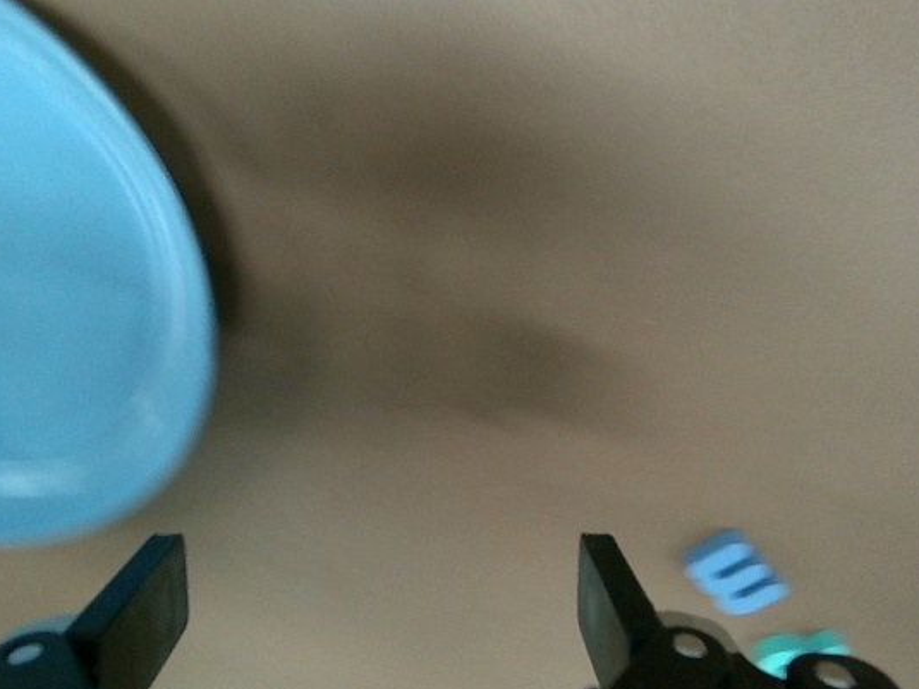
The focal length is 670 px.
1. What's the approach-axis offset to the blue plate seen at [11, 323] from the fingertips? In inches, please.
~2.3 in
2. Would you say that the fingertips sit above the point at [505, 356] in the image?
no
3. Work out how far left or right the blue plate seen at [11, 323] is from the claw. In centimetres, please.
left: 12.7 cm
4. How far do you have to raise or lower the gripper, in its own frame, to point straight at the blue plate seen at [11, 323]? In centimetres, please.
up: 4.8 cm
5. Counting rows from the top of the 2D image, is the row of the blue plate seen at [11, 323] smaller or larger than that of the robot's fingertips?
smaller
